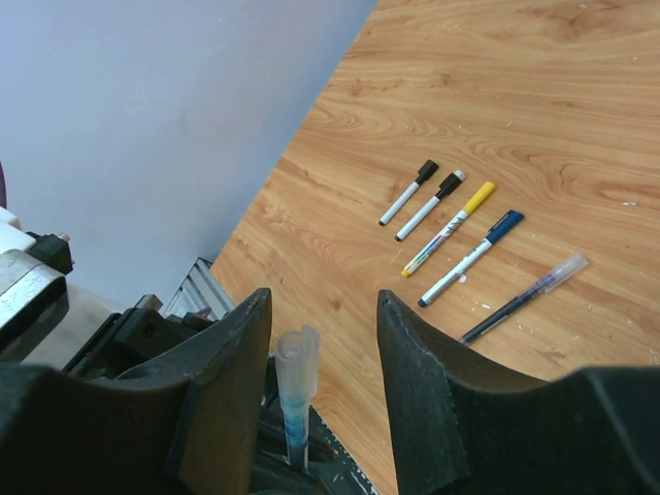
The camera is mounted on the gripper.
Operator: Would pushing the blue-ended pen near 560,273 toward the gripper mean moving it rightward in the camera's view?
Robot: No.
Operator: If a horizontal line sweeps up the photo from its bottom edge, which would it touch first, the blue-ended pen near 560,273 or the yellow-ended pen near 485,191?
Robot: The blue-ended pen.
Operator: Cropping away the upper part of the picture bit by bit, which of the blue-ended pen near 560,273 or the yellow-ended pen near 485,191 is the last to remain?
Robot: The blue-ended pen.
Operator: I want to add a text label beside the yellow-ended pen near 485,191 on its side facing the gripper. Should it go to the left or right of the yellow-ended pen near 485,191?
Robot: Left.
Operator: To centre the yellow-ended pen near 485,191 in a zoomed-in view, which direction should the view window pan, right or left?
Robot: Right.
